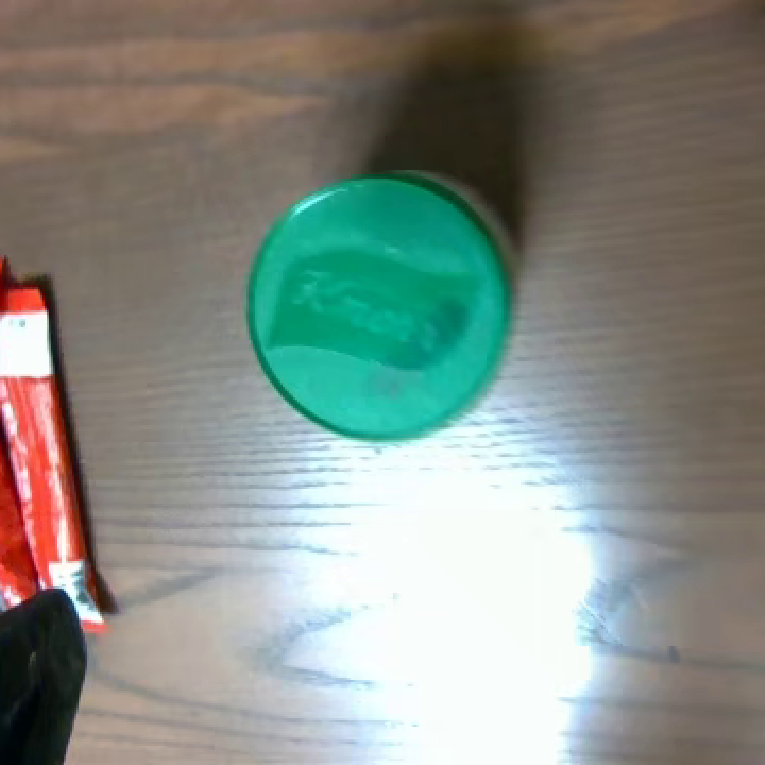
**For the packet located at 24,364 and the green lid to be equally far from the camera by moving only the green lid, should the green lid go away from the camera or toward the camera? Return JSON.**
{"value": "away from the camera"}

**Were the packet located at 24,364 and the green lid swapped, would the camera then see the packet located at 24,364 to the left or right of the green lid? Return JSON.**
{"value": "right"}

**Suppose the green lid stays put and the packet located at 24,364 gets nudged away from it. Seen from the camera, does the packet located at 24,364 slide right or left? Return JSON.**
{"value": "left"}

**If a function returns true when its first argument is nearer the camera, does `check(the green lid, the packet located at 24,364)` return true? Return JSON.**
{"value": "yes"}

